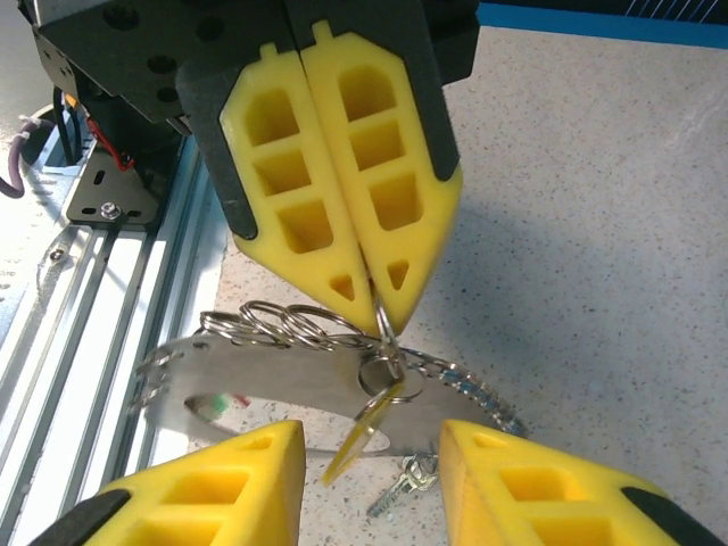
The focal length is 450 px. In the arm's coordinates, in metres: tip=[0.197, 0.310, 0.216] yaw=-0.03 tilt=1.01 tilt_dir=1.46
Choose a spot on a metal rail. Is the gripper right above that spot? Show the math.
Metal rail: pixel (80, 320)
Spot straight below the gripper: (331, 512)
Gap right in the picture ≈ -0.182 m
Gap up in the picture ≈ 0.120 m
Picture right, in the arm's axes = (cos(yaw), sin(yaw)) = (cos(-0.03), sin(-0.03)) = (1.000, -0.030)
Picture up, in the arm's axes = (-sin(yaw), cos(yaw)) = (0.030, 1.000)
Move = gap right · picture right + gap up · picture up = -0.182 · (1.000, -0.030) + 0.120 · (0.030, 1.000) = (-0.178, 0.125) m
Target = tip + move = (0.197, 0.310) + (-0.178, 0.125) = (0.019, 0.435) m
Length of the move = √((-0.178)² + 0.125²) = 0.218 m
Lined up (within 0.02 m)? 0.218 ≥ 0.02, so no
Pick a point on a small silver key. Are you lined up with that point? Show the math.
Small silver key: pixel (404, 489)
Spot straight below the gripper: (331, 512)
Gap right in the picture ≈ 0.045 m
Gap up in the picture ≈ 0.013 m
Picture right, in the arm's axes = (cos(yaw), sin(yaw)) = (cos(-0.03), sin(-0.03)) = (1.000, -0.030)
Picture up, in the arm's axes = (-sin(yaw), cos(yaw)) = (0.030, 1.000)
Move = gap right · picture right + gap up · picture up = 0.045 · (1.000, -0.030) + 0.013 · (0.030, 1.000) = (0.045, 0.012) m
Target = tip + move = (0.197, 0.310) + (0.045, 0.012) = (0.242, 0.322) m
Length of the move = √(0.045² + 0.012²) = 0.047 m
Lined up (within 0.02 m)? 0.047 ≥ 0.02, so no
